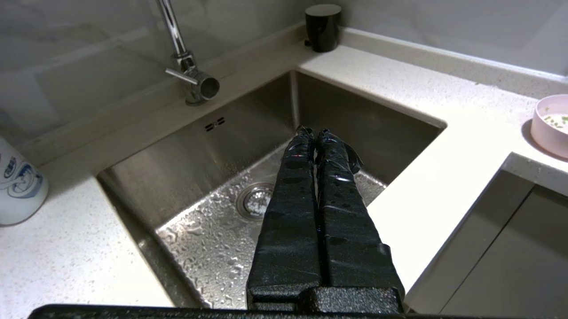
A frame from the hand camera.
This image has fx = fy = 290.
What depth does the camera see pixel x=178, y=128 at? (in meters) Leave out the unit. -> 0.591
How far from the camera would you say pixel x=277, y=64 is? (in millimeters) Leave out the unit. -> 739
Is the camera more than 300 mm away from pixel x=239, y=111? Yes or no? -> Yes.
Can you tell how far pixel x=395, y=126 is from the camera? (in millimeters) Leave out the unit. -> 591
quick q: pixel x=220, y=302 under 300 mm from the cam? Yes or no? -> No.
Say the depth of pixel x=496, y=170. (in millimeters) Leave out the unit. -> 416
